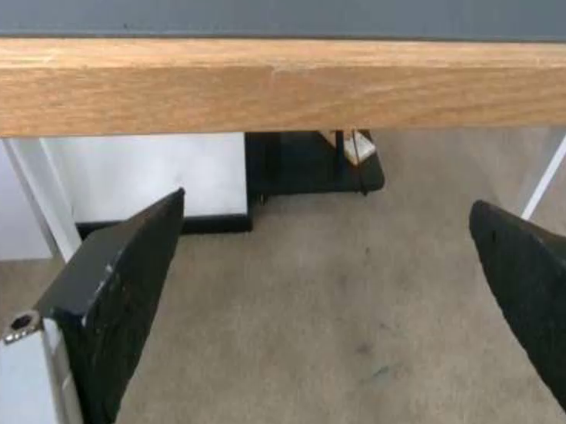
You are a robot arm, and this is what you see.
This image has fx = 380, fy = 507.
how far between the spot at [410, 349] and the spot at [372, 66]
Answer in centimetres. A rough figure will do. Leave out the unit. 86
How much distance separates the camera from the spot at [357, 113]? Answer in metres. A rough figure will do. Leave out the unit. 0.14
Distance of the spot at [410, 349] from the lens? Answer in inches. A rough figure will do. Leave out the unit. 35
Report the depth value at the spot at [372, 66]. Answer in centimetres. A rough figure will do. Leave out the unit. 13
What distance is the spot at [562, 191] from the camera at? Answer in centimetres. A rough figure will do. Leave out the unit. 124
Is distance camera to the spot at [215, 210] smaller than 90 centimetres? Nope
